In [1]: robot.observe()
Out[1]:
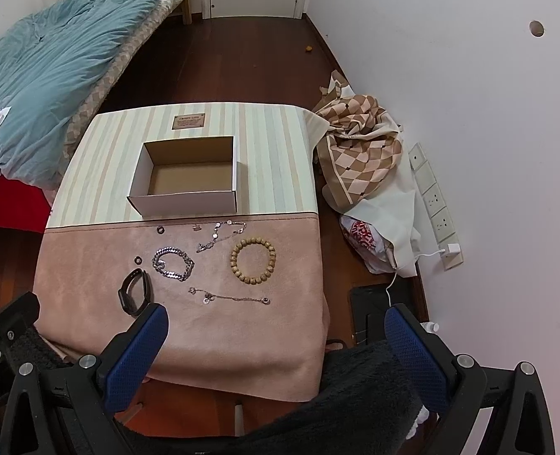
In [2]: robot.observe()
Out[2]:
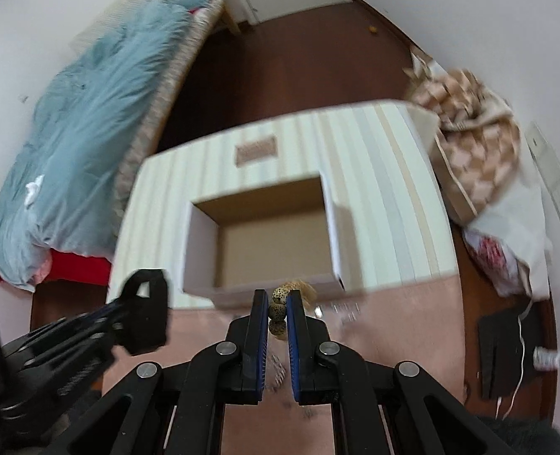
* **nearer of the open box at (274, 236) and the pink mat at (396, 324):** the pink mat
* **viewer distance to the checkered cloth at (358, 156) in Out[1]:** 86.6 centimeters
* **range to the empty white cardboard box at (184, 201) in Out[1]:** 39.3 centimeters
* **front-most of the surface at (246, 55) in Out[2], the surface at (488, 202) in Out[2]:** the surface at (488, 202) in Out[2]
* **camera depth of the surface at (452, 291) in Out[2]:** 24.5 centimeters
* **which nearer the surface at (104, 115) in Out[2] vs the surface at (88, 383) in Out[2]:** the surface at (88, 383) in Out[2]
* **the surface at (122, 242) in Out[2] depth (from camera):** 45.1 centimeters
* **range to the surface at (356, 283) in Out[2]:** 28.9 centimeters
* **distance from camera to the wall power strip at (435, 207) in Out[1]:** 73.0 centimeters
